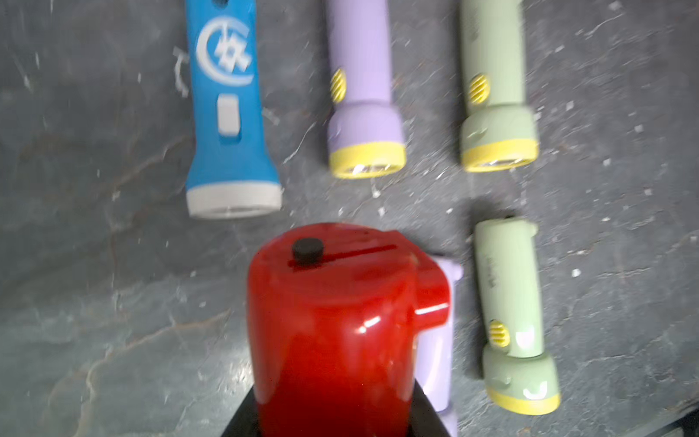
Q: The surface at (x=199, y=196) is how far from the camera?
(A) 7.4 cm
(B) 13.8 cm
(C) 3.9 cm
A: B
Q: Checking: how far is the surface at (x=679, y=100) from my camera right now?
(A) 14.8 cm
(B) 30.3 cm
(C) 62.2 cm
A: B
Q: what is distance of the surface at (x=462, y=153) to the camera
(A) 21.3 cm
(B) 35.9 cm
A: A
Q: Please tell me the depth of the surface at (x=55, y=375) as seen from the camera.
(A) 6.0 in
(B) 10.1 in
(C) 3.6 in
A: A
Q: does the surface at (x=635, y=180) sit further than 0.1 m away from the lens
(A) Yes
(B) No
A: A
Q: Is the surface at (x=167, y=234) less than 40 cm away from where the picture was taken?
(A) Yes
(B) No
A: A
